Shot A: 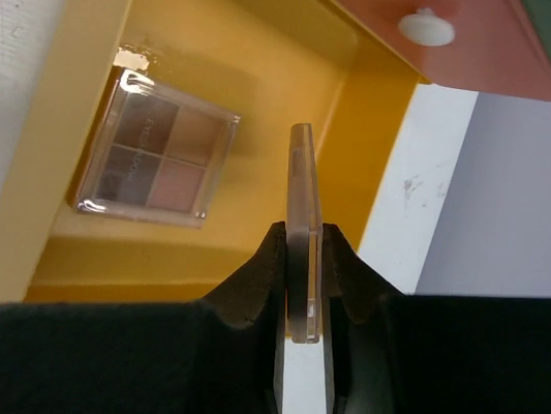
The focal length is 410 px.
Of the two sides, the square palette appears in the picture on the left.
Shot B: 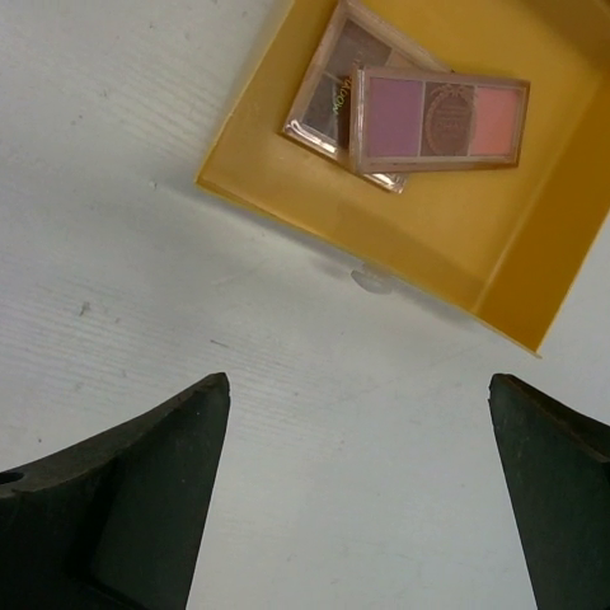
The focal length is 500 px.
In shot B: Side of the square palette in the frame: right.
